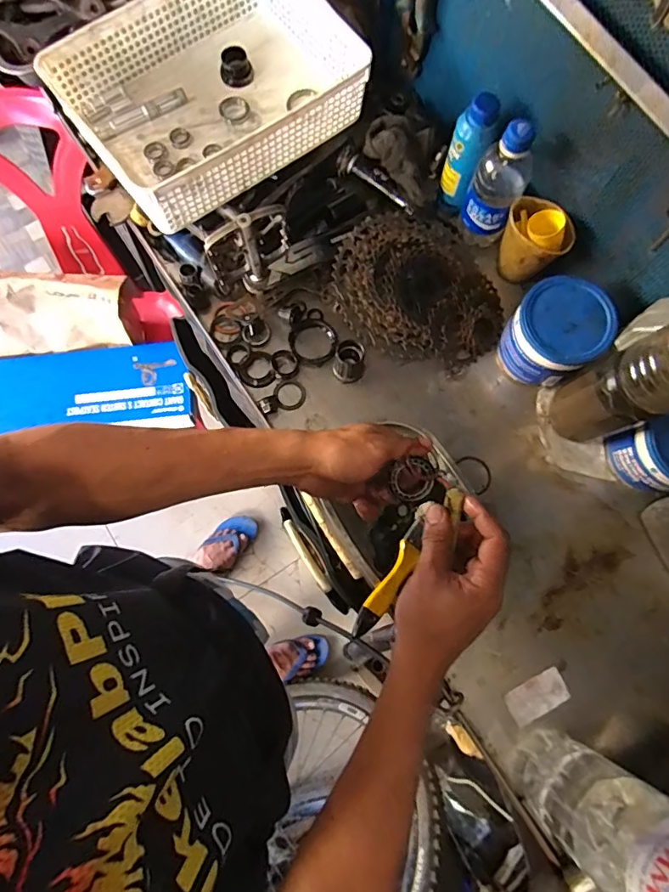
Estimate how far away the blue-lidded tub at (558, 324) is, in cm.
59.4
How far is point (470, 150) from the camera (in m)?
0.584
